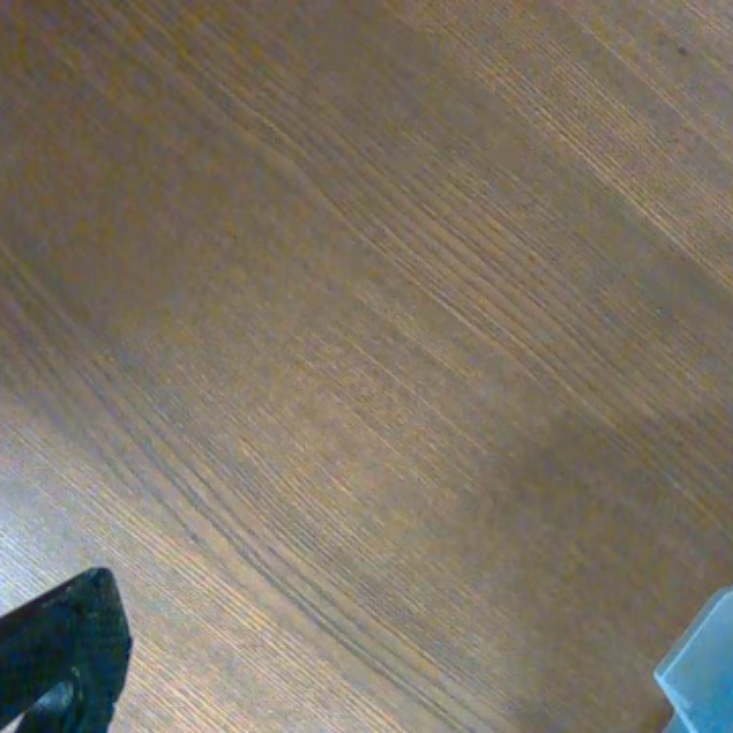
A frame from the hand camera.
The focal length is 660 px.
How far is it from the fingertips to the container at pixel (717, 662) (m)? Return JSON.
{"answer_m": 0.302}

